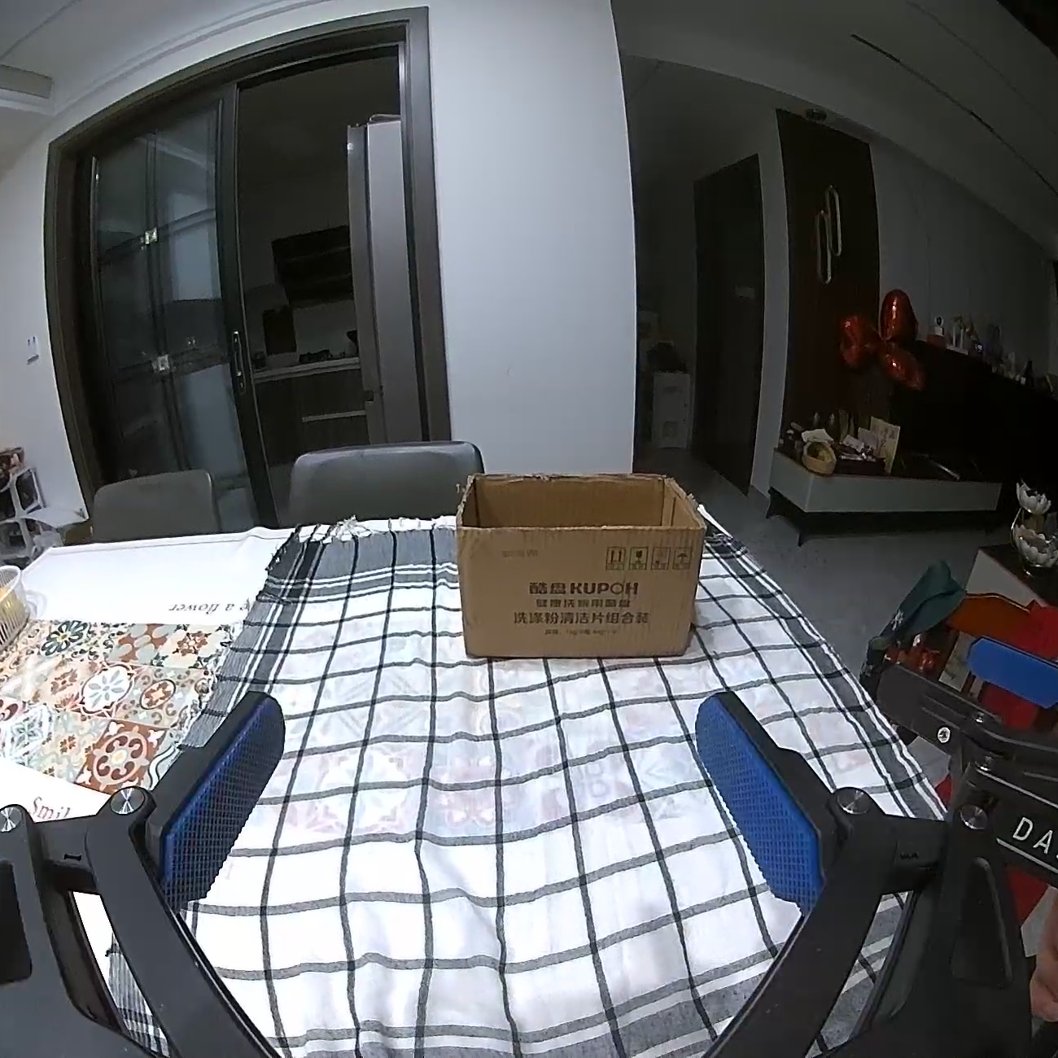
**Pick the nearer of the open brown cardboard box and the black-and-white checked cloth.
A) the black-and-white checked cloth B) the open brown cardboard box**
A

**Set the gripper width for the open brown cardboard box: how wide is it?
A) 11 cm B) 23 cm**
B

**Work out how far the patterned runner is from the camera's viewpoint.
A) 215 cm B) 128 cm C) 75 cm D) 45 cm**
D

